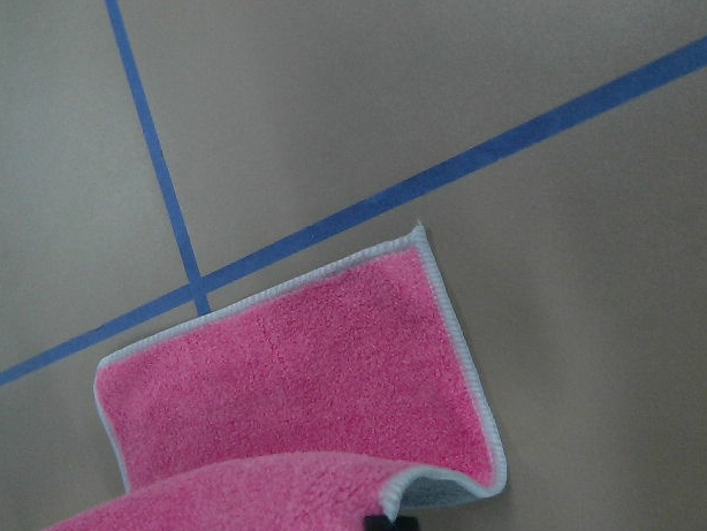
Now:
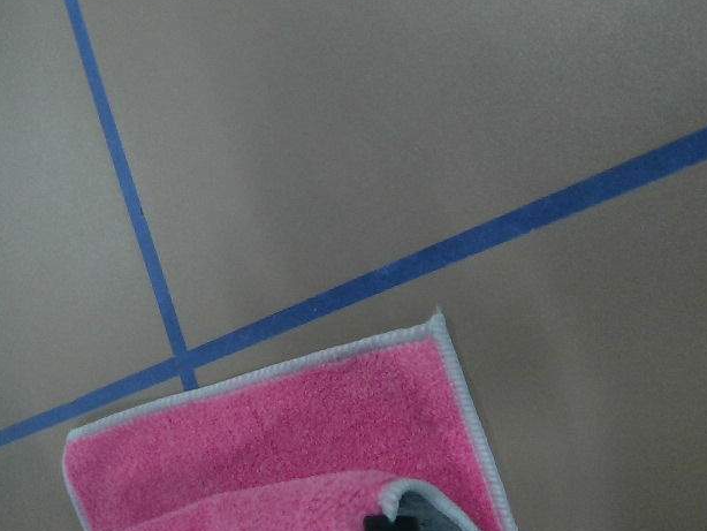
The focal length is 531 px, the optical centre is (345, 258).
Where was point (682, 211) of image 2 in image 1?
[625, 137]
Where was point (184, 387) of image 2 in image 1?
[199, 311]
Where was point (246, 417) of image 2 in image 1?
[256, 332]
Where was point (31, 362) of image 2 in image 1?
[62, 294]
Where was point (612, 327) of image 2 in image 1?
[565, 239]
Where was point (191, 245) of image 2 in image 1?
[206, 183]
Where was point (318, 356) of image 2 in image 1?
[316, 275]
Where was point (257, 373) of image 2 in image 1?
[263, 293]
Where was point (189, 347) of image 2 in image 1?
[202, 274]
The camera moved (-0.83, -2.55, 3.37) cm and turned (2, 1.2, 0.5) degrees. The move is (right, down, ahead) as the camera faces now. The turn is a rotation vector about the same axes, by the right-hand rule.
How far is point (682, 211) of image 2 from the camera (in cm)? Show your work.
Same point in image 1: (625, 137)
Lens distortion: small
Corrected for the turn = (625, 137) rotated by (-2, -1.2, -0.5) degrees = (608, 155)
Parallax in x = 608 - 682 = -74 px
Pixels from centre = 608 - 345 = 263 px
Depth = (focal length × move right - pixels from centre × move ahead) / parallax = (531 × (-0.83) - 263 × 3.37) / (-74) = (-440.73 - 886.31) / (-74) = -1327.04 / (-74) = 17.9 cm
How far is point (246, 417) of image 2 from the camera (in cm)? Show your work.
Same point in image 1: (256, 332)
Lens distortion: small
Corrected for the turn = (256, 332) rotated by (-2, -1.2, -0.5) degrees = (245, 352)
Parallax in y = 352 - 417 = -65 px
Pixels from centre = 352 - 258 = 94 px
Depth = (focal length × move down - pixels from centre × move ahead) / parallax = (531 × (-2.55) - 94 × 3.37) / (-65) = (-1354.05 - 316.78) / (-65) = -1670.83 / (-65) = 25.7 cm
